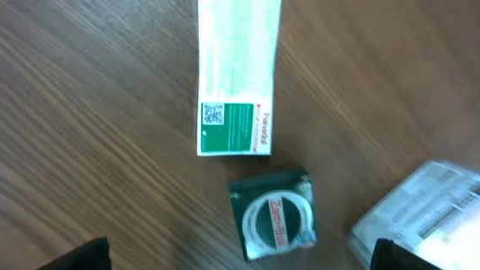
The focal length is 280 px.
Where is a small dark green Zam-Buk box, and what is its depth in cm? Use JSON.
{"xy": [271, 197], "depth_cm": 20.2}
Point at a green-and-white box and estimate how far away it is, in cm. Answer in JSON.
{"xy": [239, 22], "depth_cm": 16.4}
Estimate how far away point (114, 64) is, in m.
0.19
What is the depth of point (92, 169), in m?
0.21
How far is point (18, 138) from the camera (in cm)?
19.3
